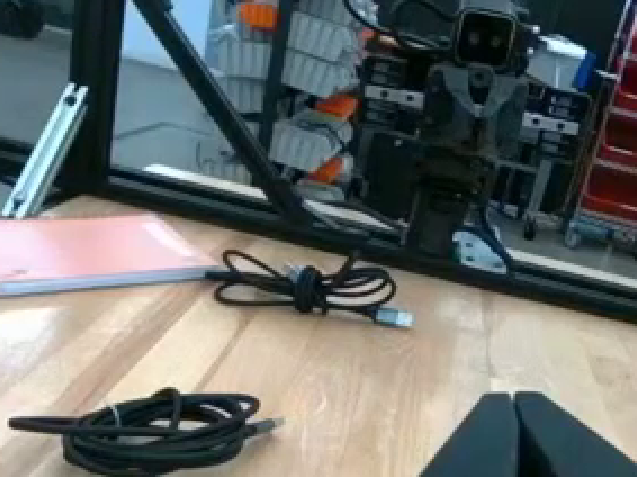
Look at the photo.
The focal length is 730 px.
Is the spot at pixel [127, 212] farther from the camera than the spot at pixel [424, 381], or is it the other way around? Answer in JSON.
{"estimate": "spot at pixel [127, 212]"}

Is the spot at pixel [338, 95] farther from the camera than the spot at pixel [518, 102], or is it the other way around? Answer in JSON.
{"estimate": "spot at pixel [338, 95]"}

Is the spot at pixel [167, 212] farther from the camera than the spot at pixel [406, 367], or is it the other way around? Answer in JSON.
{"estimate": "spot at pixel [167, 212]"}

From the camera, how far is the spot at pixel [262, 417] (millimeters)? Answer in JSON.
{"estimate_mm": 428}

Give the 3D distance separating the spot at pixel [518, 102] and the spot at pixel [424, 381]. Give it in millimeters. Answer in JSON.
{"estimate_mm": 220}

